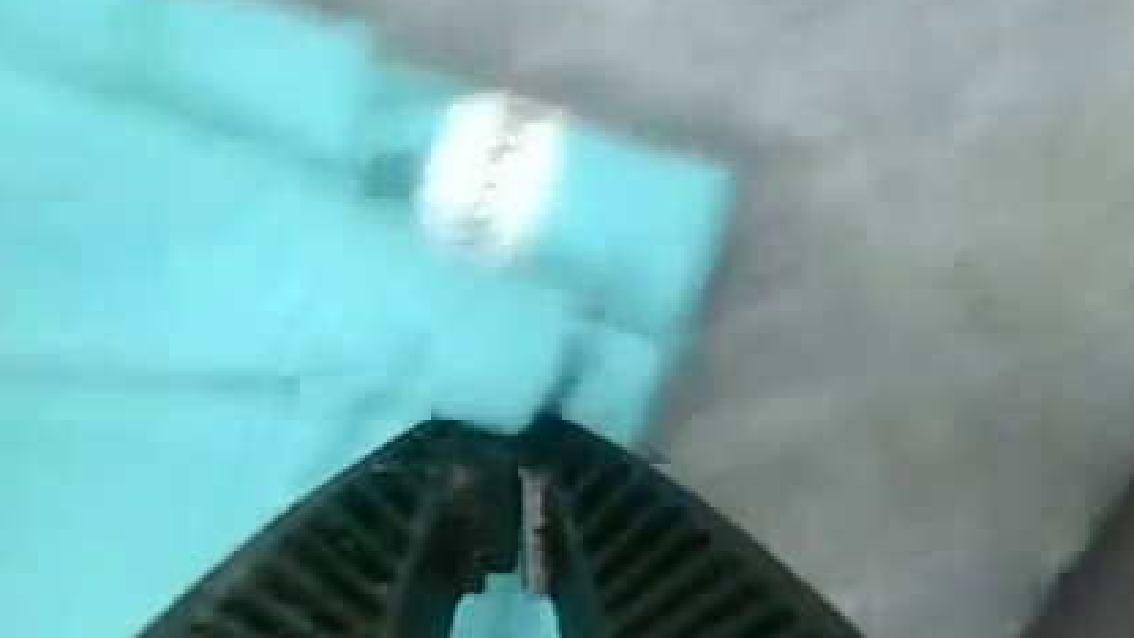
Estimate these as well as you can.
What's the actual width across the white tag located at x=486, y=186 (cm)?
1.3

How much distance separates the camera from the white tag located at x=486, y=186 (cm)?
12.3

